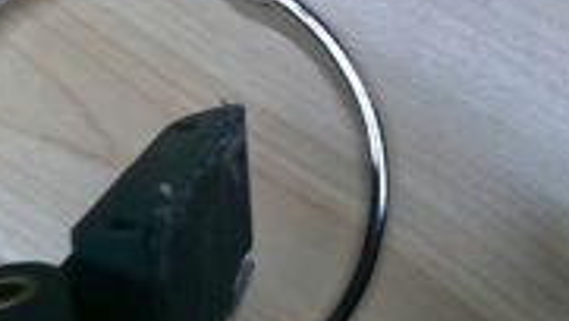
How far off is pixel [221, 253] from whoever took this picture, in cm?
8.7 centimetres.
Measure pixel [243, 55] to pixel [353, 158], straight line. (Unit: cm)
2.9 centimetres.
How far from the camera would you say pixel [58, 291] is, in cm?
6.9 centimetres.
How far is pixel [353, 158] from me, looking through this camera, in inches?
5.0 inches.
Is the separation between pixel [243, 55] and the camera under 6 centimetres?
No.
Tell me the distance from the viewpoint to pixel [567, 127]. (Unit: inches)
4.8 inches.
